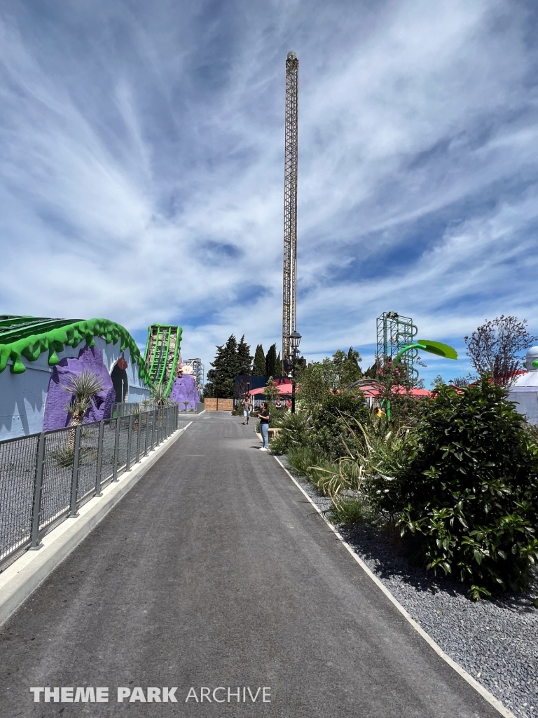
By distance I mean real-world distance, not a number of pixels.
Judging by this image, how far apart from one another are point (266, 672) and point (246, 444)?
14.2 metres

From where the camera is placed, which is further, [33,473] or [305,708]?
[33,473]

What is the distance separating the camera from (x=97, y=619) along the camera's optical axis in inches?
137

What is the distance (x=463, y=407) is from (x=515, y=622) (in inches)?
79.7

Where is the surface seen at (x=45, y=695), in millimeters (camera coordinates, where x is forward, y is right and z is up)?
(2611, -1398, -2105)

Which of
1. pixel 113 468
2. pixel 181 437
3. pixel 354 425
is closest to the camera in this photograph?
pixel 113 468

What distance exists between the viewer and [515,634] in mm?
3543

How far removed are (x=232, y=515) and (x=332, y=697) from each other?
4.03 metres

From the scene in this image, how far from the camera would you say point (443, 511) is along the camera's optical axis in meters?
4.21

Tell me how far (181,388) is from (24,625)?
1921 inches

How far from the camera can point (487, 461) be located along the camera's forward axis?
4.27m

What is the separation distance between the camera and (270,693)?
8.81 ft

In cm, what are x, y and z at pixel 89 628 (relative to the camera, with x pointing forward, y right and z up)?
(333, -144, -215)

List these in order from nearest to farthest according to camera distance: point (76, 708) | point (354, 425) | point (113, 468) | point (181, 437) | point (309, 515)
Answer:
point (76, 708)
point (309, 515)
point (113, 468)
point (354, 425)
point (181, 437)

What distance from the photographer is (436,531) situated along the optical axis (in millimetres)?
4227

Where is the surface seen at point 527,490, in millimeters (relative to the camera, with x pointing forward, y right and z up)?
(4238, 2633, -1336)

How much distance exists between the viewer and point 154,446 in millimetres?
13656

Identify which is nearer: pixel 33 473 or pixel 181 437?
pixel 33 473

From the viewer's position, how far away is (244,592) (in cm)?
404

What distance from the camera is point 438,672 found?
300 cm

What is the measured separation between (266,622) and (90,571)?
81.0 inches

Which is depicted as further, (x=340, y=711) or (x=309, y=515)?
(x=309, y=515)

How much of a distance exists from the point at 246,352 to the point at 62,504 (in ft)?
229
